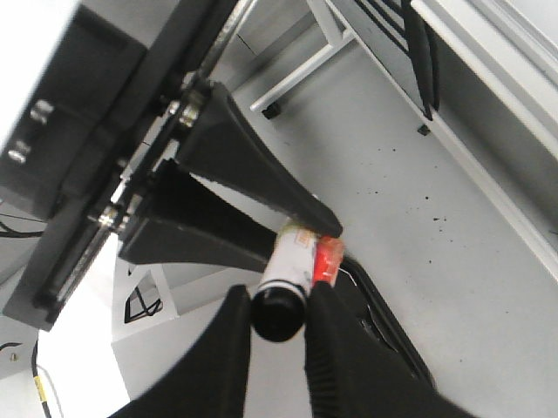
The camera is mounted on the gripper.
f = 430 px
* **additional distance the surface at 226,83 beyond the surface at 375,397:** 1.222 m
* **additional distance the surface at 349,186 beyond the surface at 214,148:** 1.013 m
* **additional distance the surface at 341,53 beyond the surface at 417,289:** 0.201 m
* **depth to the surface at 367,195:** 1.116 m
